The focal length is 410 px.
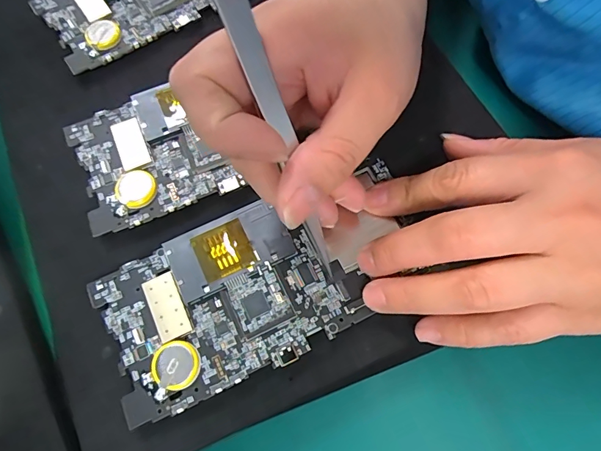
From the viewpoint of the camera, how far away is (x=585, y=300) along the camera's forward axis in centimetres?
15.1

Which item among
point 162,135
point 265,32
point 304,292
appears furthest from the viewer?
point 162,135

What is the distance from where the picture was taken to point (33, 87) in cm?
23.7

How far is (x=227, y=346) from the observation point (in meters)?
0.18

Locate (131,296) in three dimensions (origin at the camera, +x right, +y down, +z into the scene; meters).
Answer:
(-0.079, 0.033, 0.193)

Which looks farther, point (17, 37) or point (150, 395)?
point (17, 37)

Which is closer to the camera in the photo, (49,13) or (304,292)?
(304,292)

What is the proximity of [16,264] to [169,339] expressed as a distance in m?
0.10

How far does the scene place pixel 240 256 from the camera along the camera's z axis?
19.6cm

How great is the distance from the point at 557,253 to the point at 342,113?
0.09 metres

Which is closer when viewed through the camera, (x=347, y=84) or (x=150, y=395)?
(x=347, y=84)

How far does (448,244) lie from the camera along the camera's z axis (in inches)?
5.96

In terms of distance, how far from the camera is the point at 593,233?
0.14m

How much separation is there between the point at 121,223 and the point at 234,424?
0.358ft

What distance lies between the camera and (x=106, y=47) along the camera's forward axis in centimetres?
24.2

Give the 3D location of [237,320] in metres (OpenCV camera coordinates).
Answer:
(-0.029, 0.043, 0.188)

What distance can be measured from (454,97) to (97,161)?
19.5 centimetres

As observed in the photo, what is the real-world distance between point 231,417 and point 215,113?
129 mm

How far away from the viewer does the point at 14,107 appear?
23.0 cm

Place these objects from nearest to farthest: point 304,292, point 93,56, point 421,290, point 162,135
point 421,290
point 304,292
point 162,135
point 93,56

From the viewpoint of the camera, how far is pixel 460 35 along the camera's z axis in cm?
25.9

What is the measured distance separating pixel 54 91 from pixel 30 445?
18.6 cm

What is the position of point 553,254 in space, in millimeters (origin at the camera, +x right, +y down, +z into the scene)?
(91, 10, 148)
